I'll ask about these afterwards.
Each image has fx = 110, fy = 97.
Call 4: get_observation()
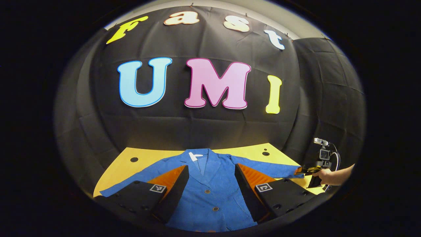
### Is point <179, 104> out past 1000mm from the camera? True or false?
false

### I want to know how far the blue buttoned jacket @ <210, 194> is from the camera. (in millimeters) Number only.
301

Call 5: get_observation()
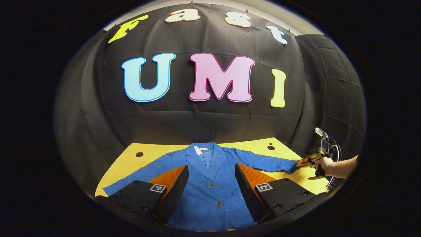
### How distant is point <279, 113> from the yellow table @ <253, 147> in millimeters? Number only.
353

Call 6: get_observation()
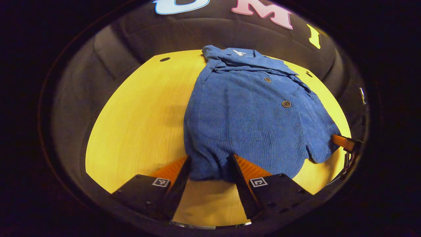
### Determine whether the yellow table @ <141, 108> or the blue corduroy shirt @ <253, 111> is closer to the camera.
blue corduroy shirt

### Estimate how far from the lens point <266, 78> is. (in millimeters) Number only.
251

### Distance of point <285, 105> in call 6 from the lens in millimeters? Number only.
189

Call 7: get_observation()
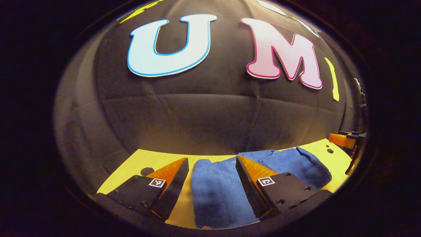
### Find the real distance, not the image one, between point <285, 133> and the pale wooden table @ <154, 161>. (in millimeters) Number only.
532

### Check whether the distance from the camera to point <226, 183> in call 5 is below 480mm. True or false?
true

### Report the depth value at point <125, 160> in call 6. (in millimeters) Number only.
148

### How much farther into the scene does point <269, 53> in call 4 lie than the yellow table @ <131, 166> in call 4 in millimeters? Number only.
120

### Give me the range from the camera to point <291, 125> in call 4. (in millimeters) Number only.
781

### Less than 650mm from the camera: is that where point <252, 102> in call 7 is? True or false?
true

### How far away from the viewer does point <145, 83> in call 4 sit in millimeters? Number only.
473

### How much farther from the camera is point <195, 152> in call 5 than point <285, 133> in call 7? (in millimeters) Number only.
228

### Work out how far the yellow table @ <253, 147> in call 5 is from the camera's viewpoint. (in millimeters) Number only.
677

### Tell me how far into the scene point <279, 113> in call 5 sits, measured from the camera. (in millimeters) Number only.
680

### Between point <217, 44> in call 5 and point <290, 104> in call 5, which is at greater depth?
point <290, 104> in call 5

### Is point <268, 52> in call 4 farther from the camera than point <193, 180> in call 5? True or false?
true

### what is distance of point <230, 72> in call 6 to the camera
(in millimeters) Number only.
273

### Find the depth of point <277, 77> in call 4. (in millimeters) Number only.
597

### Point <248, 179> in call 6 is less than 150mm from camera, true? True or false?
true

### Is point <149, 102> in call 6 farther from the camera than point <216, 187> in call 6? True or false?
true

